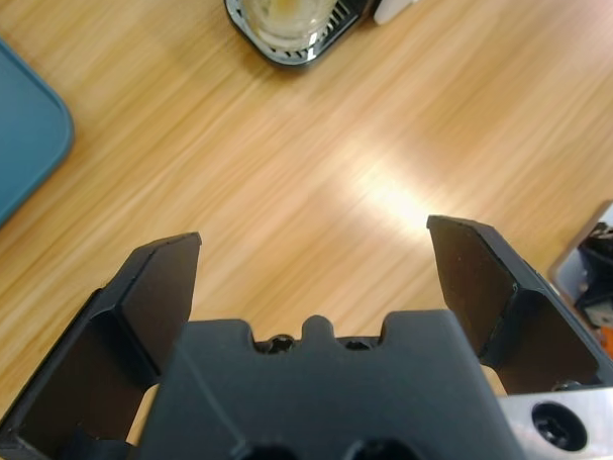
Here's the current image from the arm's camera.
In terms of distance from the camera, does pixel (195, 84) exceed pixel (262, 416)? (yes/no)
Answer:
yes
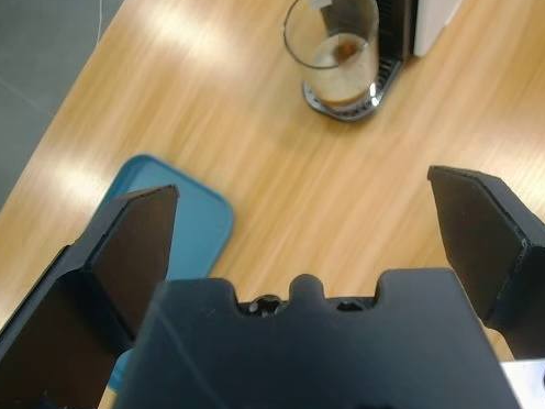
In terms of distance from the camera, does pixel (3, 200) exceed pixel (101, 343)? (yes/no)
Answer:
yes
